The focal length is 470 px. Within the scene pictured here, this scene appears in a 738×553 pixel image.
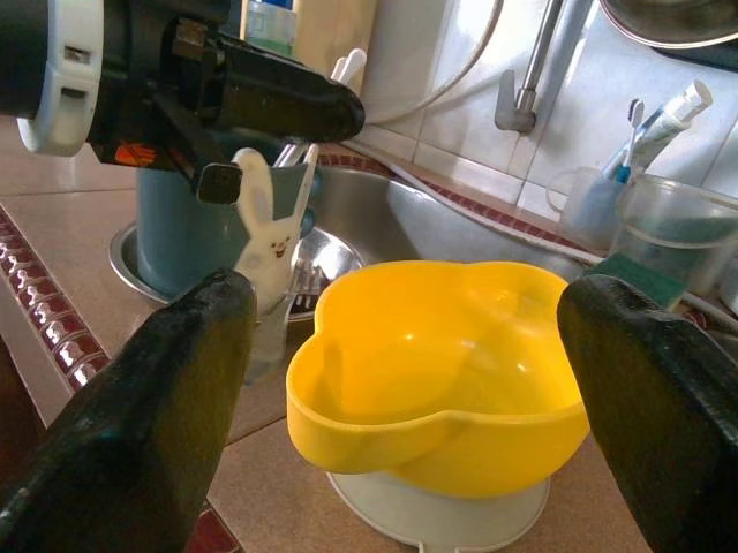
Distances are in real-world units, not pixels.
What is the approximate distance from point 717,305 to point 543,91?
0.33 meters

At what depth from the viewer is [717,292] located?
455 mm

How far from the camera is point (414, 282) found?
0.22 metres

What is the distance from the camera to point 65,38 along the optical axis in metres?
0.12

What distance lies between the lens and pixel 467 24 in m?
0.65

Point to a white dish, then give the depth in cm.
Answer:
(437, 516), 16.1 cm

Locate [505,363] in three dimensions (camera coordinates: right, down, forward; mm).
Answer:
(63, 43, 215)

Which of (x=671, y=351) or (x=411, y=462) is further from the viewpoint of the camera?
(x=411, y=462)

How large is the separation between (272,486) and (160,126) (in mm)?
133

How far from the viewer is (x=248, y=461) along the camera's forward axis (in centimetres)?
18.2

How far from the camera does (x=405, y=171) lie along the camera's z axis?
27.48 inches

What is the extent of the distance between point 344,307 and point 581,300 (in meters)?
0.11

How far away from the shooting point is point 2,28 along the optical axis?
0.372 ft

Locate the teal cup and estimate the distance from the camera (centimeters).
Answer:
(197, 225), 21.5 centimeters

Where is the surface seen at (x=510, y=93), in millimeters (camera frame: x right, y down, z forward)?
(169, -212, 557)

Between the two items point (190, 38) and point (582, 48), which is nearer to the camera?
point (190, 38)

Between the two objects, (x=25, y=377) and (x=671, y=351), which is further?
(x=25, y=377)

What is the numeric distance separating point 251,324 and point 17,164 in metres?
0.43

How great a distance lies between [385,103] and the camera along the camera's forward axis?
2.532ft
